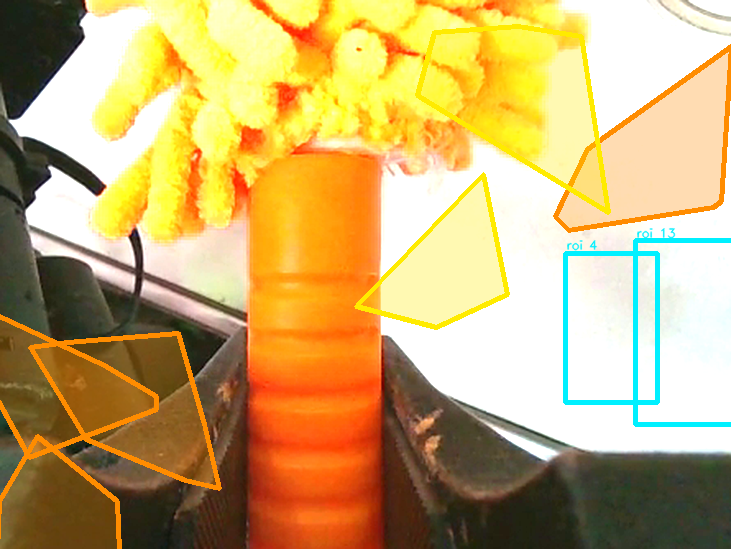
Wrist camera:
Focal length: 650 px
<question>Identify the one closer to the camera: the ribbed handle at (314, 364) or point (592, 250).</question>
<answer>The ribbed handle at (314, 364) is closer to the camera.</answer>
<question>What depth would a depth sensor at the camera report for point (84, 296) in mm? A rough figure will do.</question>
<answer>Close to 225 mm.</answer>
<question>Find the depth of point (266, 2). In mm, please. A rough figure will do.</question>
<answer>The depth is 97 mm.</answer>
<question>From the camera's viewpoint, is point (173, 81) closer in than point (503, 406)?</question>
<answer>yes</answer>
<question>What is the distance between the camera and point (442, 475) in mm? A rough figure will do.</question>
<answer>I'd estimate 70 mm.</answer>
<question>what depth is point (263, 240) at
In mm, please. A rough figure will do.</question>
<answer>It's roughly 110 mm from the lens.</answer>
